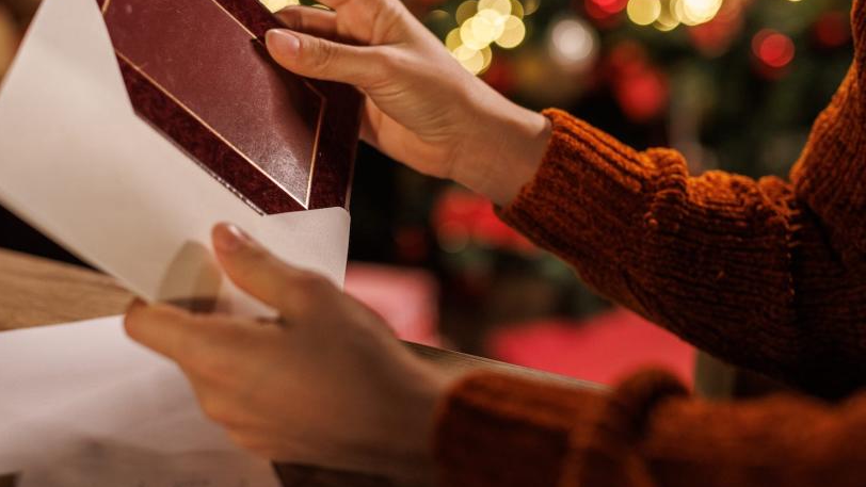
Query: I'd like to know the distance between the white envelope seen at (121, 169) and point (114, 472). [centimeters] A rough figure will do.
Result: Looks like 13 cm.
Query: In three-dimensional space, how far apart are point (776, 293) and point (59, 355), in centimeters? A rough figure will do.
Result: Around 38 cm.
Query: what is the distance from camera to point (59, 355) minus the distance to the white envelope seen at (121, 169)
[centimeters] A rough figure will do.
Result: 10 cm farther.
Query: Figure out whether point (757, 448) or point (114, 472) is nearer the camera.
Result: It looks like point (757, 448) is nearer.
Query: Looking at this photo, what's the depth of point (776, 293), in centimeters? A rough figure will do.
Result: I'd estimate 72 cm.
